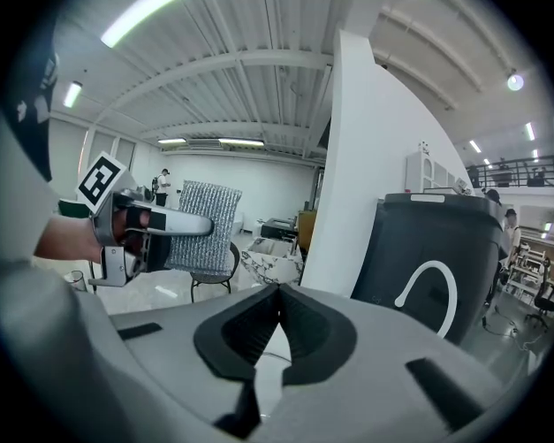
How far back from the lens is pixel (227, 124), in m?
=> 2.578 metres
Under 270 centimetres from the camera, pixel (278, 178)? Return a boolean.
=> false
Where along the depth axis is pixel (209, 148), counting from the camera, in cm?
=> 371.3 centimetres
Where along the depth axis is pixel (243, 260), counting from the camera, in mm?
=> 946 millimetres
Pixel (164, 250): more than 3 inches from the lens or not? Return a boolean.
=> true
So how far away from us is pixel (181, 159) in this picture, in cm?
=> 412.5 centimetres
